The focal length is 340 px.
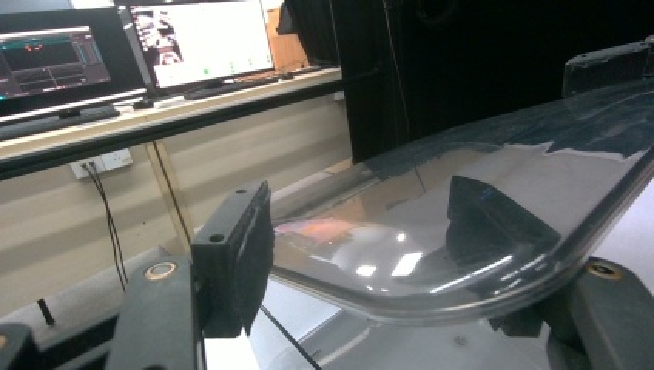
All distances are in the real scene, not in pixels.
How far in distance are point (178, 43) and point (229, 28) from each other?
253 millimetres

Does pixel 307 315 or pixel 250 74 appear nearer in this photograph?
pixel 307 315

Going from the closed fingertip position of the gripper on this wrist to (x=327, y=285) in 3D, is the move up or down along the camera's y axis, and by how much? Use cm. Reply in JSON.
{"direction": "down", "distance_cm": 2.0}

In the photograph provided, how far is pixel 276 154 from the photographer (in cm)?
158.7

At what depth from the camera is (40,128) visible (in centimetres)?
120.7

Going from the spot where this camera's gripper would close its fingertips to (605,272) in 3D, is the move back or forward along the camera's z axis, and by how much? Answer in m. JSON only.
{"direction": "back", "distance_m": 0.053}

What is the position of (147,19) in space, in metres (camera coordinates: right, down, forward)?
(-0.755, -0.696, 1.390)

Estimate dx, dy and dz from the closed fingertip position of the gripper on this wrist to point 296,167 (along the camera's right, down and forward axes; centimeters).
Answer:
(-16.3, -9.9, 156.6)

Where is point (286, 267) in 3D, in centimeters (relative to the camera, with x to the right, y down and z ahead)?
(-1.3, 2.6, 10.5)

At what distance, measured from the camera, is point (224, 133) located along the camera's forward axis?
1400mm

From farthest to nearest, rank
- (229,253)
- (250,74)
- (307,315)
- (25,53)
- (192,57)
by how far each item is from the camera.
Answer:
(250,74)
(192,57)
(25,53)
(307,315)
(229,253)

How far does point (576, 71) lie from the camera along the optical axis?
8.10 inches

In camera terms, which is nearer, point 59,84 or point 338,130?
point 59,84

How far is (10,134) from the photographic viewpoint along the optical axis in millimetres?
1157

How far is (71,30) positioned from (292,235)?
1.608 metres

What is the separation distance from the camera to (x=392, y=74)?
1.343 metres

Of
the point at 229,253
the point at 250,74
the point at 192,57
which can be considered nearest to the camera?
the point at 229,253

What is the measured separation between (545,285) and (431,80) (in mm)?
1485

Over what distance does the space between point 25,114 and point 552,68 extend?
6.131ft

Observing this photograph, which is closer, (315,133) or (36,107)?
(36,107)

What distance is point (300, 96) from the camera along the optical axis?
1160 mm

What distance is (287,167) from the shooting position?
1.647 m

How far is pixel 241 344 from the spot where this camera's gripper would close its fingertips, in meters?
0.185

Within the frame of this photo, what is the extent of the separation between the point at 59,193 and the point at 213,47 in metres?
0.904

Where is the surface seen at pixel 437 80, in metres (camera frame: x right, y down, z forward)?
(0.457, -0.437, 1.394)

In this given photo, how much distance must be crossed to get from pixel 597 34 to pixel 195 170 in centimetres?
142.4

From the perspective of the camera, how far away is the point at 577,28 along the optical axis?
0.983m
